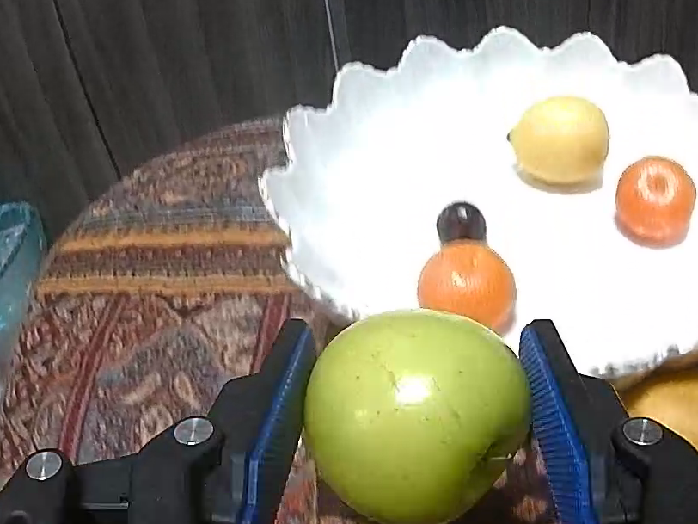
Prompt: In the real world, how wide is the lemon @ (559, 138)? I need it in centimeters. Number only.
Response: 5.9

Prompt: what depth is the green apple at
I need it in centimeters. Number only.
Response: 8.7

